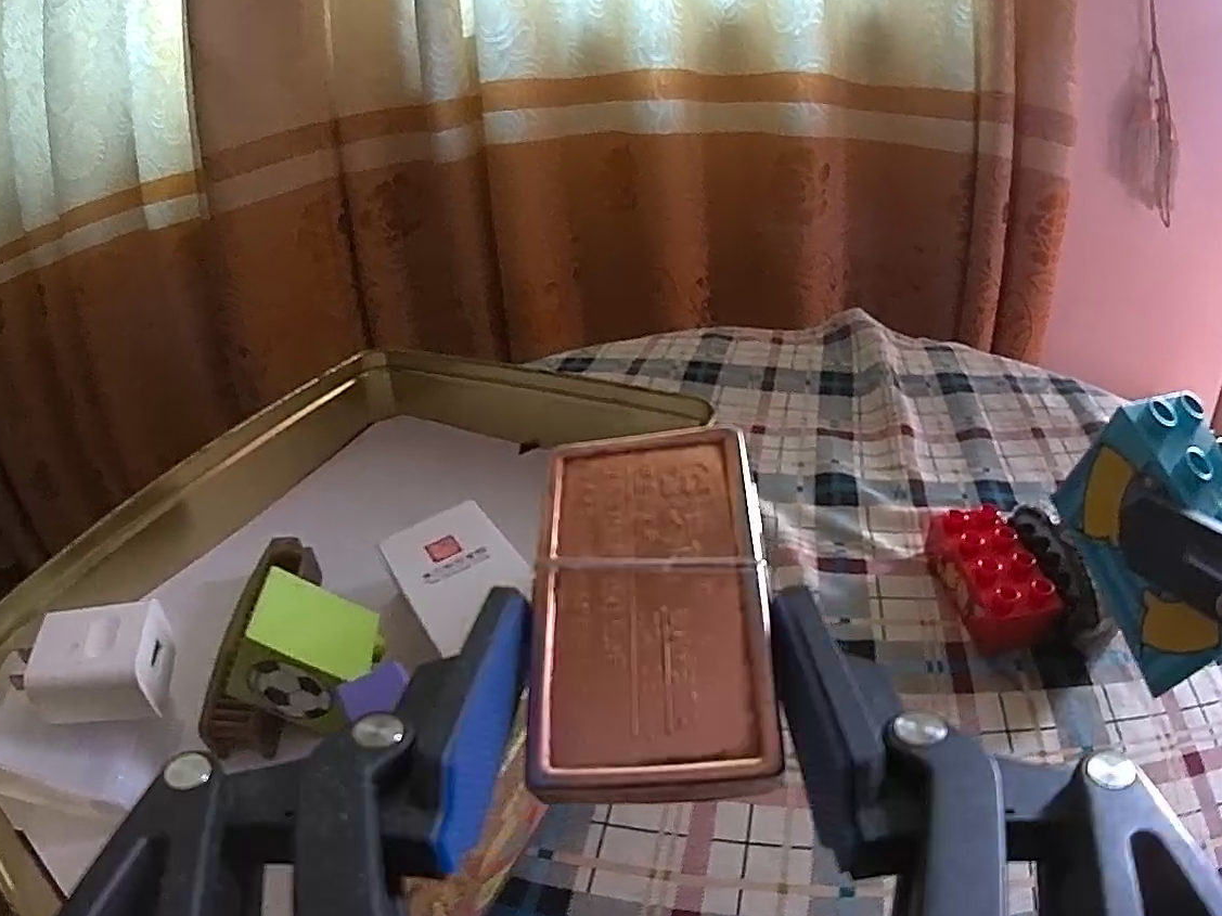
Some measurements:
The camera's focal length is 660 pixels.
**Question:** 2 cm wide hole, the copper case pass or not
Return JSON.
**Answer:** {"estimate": false}

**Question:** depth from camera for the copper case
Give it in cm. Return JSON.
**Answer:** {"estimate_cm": 10.1}

